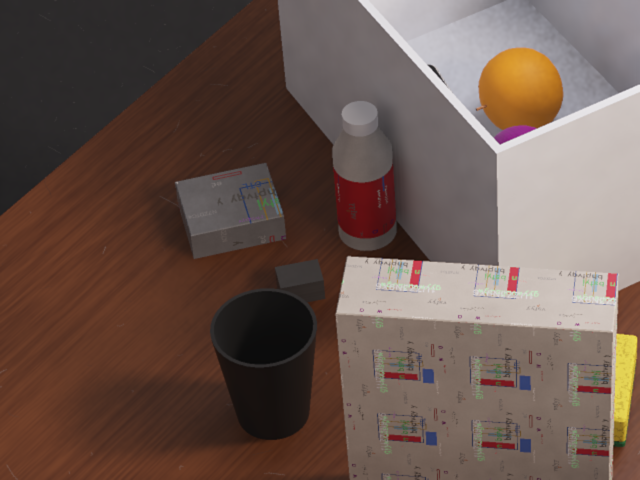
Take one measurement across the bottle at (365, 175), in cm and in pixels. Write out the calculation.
Real size ≈ 5.0 cm
Edges: (334, 178), (393, 173)
Apparent size = sqrt((393 - 334)^2 + (178 - 173)^2) = 59 px
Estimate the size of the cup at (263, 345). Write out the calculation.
Real size ≈ 12.4 cm
Edges: (263, 288), (263, 439)
Apparent size = 439 - 288 = 151 px
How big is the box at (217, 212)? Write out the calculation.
Real size ≈ 8.5 cm
Edges: (183, 220), (278, 200)
Apparent size = sqrt((278 - 183)^2 + (220 - 200)^2) = 97 px
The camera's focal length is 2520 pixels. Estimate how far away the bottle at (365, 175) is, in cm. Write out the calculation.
Distance from the camera = focal length * real size / apparent size = 2520 * 5.0 / 59 = 213.6 cm
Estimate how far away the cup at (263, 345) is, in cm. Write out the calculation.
Distance from the camera = focal length * real size / apparent size = 2520 * 12.4 / 151 = 206.9 cm
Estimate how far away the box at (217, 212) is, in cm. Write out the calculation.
Distance from the camera = focal length * real size / apparent size = 2520 * 8.5 / 97 = 220.8 cm
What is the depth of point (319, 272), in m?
2.142
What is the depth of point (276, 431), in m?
2.035
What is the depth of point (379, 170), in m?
2.127
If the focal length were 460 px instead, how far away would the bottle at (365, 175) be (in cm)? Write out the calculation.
Distance from the camera = focal length * real size / apparent size = 460 * 5.0 / 59 = 39.0 cm
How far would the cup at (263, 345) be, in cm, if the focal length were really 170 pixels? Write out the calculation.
Distance from the camera = focal length * real size / apparent size = 170 * 12.4 / 151 = 14.0 cm
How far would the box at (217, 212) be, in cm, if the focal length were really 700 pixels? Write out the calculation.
Distance from the camera = focal length * real size / apparent size = 700 * 8.5 / 97 = 61.3 cm
